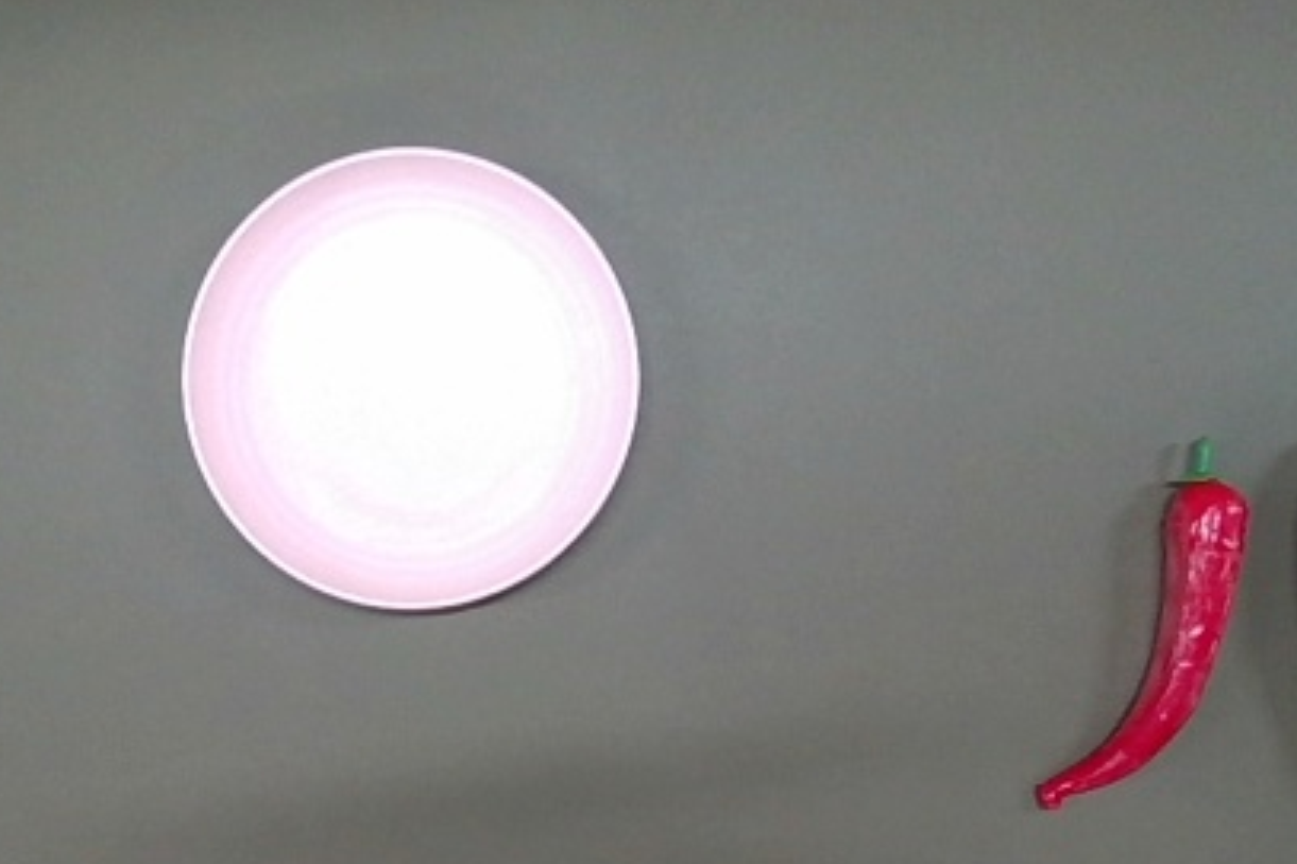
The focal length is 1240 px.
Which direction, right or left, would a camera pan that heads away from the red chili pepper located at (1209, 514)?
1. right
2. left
2
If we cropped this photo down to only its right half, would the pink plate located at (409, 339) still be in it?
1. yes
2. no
2
